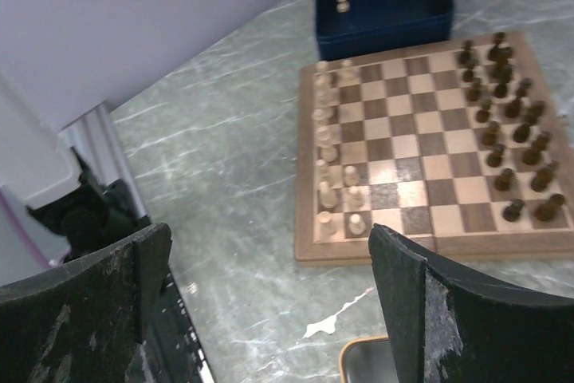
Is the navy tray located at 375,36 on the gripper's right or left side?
right

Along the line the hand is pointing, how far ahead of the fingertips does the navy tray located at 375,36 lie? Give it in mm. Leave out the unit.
370

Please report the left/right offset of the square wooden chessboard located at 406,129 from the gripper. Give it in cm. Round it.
right by 15

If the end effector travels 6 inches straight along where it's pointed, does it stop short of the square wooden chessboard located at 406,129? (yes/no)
yes

